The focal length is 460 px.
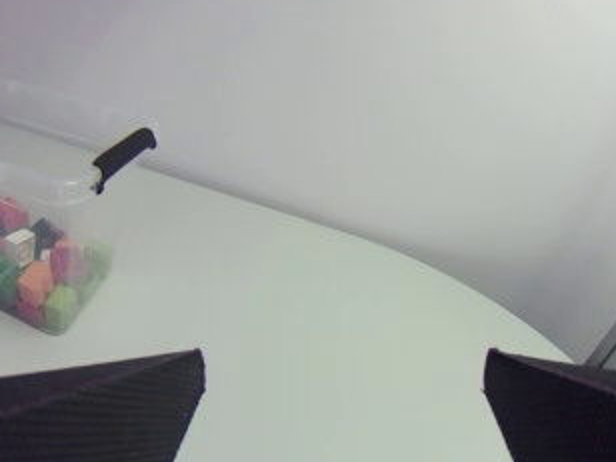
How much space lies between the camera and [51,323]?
0.379 m

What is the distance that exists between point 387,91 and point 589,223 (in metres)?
0.457

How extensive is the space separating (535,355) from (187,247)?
0.531m

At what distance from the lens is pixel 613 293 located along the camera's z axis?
804 mm

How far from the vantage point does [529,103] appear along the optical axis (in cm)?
66.0

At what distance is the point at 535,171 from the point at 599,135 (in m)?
0.140

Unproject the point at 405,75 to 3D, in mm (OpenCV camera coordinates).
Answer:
(146, -243, 665)

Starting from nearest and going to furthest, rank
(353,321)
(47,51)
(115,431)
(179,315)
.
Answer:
1. (115,431)
2. (179,315)
3. (353,321)
4. (47,51)

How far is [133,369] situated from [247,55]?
673mm

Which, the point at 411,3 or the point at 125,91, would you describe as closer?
the point at 411,3

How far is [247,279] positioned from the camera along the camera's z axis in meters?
0.573

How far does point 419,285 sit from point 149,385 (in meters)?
0.652

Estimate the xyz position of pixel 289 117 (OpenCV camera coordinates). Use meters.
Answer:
(-0.032, -0.182, 0.712)

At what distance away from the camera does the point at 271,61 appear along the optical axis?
2.213 ft

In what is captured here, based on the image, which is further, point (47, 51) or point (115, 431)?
point (47, 51)

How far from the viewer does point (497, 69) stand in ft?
2.110

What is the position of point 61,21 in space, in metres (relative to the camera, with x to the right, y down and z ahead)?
(-0.443, -0.369, 0.657)

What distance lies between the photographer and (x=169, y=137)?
74.1 cm

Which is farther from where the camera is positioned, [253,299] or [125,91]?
[125,91]

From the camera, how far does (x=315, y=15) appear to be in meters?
0.637

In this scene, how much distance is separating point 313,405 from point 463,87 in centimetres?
52.2

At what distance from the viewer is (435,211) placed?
76.1 cm

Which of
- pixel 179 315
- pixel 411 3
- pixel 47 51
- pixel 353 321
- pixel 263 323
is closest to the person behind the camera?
pixel 179 315
